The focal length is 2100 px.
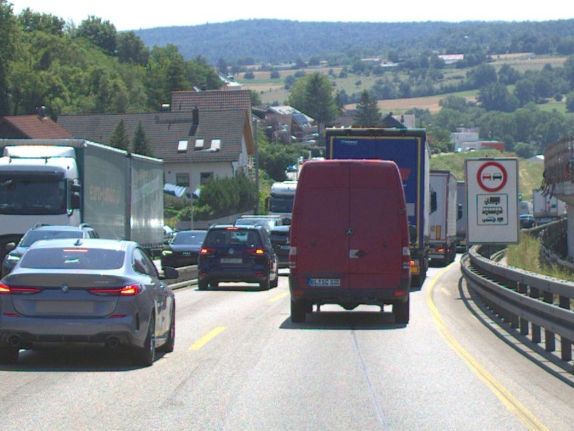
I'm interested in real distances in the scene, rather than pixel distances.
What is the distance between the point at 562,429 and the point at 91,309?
764 centimetres

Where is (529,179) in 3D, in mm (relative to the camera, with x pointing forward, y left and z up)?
(48725, -5644, 826)

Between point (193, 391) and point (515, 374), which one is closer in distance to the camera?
point (193, 391)

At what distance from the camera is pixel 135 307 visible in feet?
73.9

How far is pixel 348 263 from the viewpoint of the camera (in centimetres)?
3289

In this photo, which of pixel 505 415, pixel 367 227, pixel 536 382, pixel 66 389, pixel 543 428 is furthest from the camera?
pixel 367 227

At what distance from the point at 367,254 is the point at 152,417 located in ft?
52.2

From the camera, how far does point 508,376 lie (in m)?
22.4

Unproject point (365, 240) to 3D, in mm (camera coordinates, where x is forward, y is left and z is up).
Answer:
(32906, -1230, -392)

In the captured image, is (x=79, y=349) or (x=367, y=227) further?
(x=367, y=227)

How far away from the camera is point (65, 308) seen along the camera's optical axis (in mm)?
22549

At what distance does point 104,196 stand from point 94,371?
40565 millimetres

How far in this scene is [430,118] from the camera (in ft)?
160

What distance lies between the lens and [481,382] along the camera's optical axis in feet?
70.2

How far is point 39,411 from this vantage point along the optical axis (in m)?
17.5

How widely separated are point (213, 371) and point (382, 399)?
398 centimetres

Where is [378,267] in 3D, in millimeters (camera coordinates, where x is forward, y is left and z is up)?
(32902, -1444, -808)

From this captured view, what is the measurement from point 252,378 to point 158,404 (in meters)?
3.51

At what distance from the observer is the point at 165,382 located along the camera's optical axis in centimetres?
2093

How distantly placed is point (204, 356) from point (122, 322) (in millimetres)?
2989

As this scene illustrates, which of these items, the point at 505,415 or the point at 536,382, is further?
the point at 536,382

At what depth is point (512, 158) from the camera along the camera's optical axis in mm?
48778

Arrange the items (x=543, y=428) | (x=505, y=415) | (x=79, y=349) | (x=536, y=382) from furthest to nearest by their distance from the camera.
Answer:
(x=79, y=349) → (x=536, y=382) → (x=505, y=415) → (x=543, y=428)
